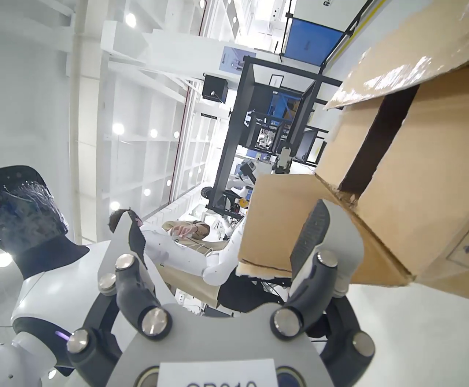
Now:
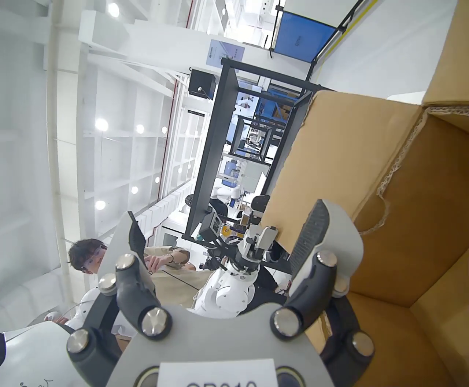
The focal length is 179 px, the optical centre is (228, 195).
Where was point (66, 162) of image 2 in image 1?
[86, 162]
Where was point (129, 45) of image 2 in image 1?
[146, 55]
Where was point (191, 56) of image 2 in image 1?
[205, 63]
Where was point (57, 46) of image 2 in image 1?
[81, 54]
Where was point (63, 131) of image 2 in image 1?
[85, 132]
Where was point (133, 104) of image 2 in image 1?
[148, 109]
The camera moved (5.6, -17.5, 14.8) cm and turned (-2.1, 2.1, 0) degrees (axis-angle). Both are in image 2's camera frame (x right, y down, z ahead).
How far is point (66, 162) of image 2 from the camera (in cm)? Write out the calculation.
In image 1: (86, 162)
Lens distortion: too large to triangulate
Estimated depth ≈ 310.0 cm
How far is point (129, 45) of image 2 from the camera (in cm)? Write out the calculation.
In image 1: (146, 55)
Lens distortion: too large to triangulate
Estimated depth ≈ 295.0 cm
